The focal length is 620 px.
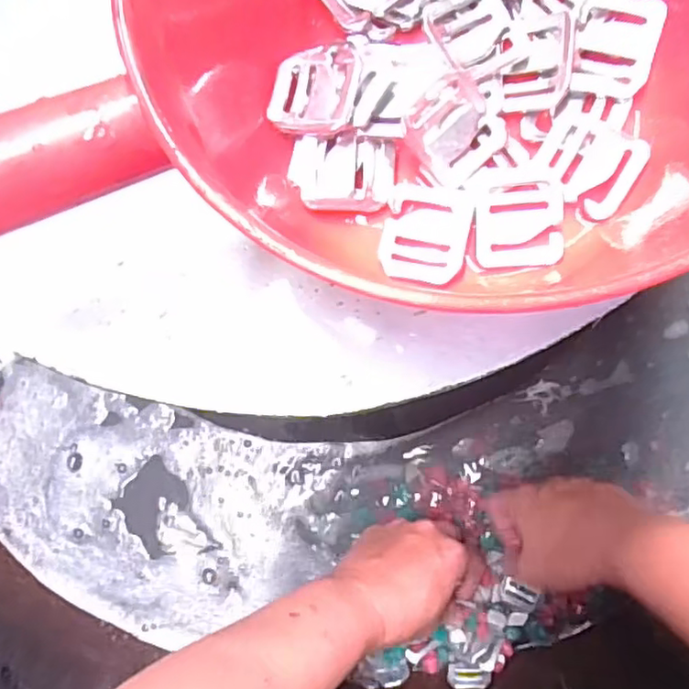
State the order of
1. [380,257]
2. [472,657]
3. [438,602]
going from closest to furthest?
[380,257] < [438,602] < [472,657]

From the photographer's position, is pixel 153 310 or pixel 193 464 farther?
pixel 193 464

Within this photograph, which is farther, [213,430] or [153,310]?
[213,430]

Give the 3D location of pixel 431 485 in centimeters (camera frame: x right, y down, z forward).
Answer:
(6.6, 10.5, 46.8)

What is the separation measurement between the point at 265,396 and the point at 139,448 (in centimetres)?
29.4

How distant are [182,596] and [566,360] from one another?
33.9 centimetres

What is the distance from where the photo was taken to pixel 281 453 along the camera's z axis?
1.570 ft

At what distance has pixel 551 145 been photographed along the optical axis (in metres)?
0.225

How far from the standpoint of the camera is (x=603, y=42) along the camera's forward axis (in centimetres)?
22.3

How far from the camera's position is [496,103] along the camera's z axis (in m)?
0.224

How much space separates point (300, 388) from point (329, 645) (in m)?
0.169

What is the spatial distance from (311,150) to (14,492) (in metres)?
0.416

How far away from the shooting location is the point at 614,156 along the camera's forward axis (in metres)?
0.219

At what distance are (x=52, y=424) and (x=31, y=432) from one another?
0.020 metres

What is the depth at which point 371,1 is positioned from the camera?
230 millimetres

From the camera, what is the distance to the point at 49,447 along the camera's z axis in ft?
1.641

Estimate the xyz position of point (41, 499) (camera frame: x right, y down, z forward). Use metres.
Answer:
(-0.240, 0.123, 0.495)

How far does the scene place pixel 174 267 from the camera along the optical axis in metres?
0.246

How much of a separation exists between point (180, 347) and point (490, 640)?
0.339m

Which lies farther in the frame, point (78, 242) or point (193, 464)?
point (193, 464)

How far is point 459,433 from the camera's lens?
47.0cm

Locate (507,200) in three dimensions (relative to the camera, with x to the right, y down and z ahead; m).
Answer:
(0.058, -0.052, 0.224)

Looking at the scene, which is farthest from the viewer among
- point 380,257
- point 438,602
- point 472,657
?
point 472,657
